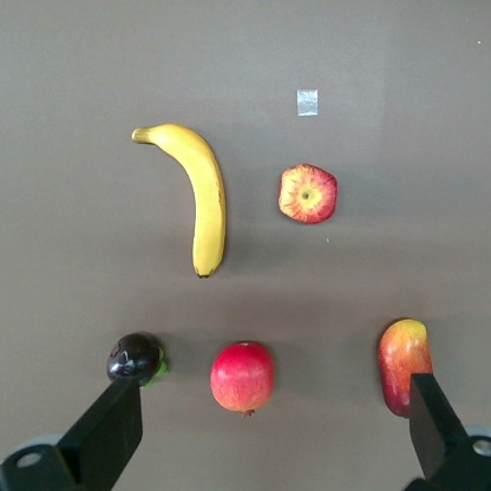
To reach the apple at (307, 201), which way would the banana need to slide across the image, right or left? Return JSON.
=> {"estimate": "right"}
Would the fingertips go beyond being level with the banana if the gripper moved 0.8 meters the way it points? Return JSON.
=> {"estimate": true}
Which vertical image direction gets the gripper out of the way of the banana? Return JSON.
=> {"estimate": "down"}
